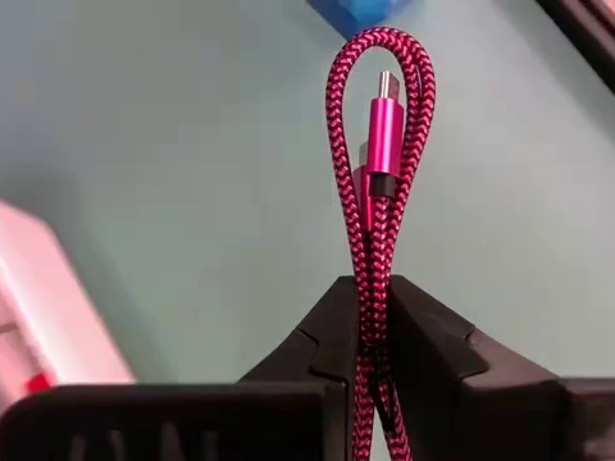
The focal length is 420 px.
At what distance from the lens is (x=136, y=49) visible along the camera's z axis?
0.799 feet

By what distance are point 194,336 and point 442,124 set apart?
0.553 ft

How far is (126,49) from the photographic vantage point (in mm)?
244

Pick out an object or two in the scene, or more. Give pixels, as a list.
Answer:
- magenta-red USB-C cable [379,128]

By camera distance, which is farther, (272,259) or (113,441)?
(272,259)

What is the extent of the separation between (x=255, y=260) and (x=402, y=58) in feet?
0.455

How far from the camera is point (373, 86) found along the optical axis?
228 millimetres

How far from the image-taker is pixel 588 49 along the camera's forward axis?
215 mm

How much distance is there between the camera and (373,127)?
3.64 inches

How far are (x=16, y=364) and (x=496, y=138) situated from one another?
26.4cm

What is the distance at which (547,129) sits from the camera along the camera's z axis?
8.42 inches

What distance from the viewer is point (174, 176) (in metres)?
0.228

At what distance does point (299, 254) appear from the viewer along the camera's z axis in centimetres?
21.4

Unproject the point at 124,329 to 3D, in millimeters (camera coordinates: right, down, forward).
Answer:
(-91, 49, 215)

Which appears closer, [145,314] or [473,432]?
[473,432]

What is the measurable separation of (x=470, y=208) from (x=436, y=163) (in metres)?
0.030

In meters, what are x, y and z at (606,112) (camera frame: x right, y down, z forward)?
(0.162, -0.064, 0.213)

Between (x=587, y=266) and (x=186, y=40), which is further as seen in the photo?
(x=186, y=40)
